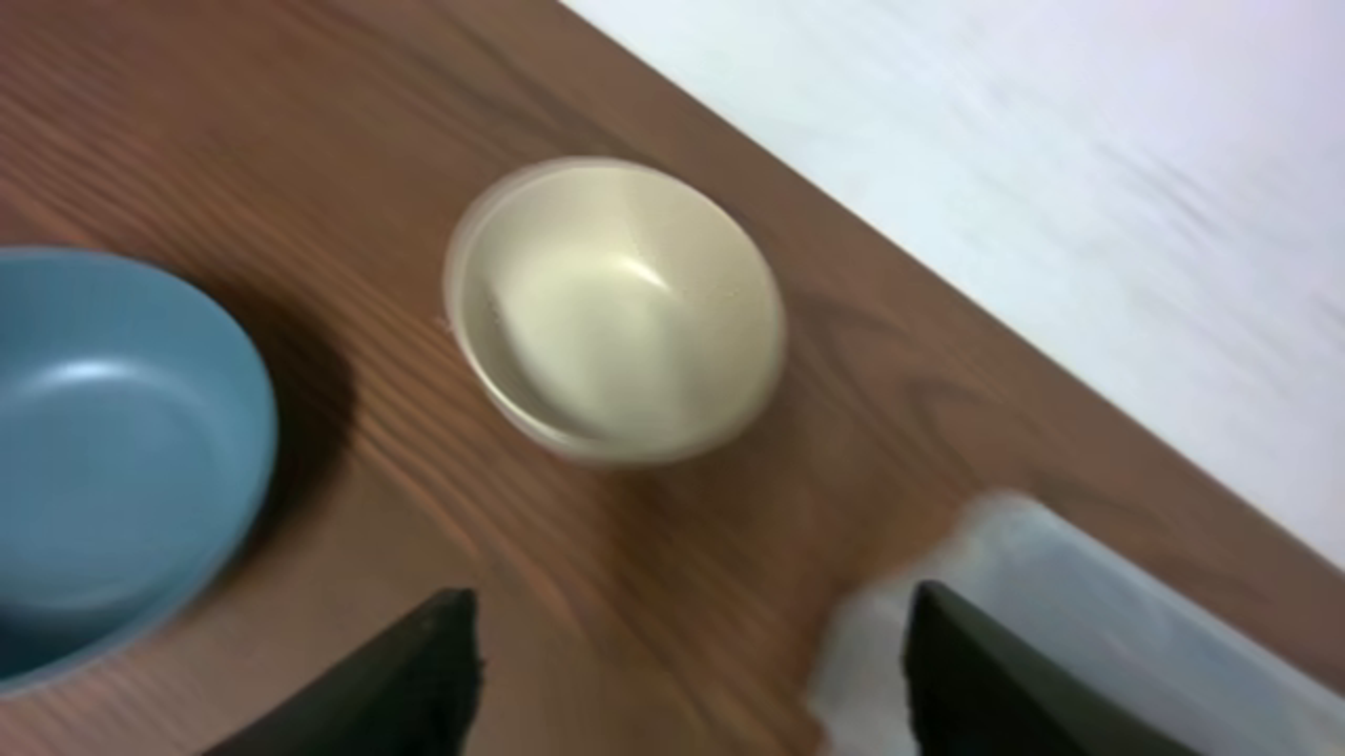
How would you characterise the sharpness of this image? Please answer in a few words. Soft and rather blurry.
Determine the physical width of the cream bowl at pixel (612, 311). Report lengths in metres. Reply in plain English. The cream bowl at pixel (612, 311) is approximately 0.174 m in width.
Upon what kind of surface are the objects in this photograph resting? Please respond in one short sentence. The objects rest on a brown surface with a wood-grain pattern.
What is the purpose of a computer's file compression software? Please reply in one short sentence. It reduces the size of files so that they occupy less storage space and can be transferred more quickly.
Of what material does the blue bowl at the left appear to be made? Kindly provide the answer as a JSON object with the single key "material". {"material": "plastic"}
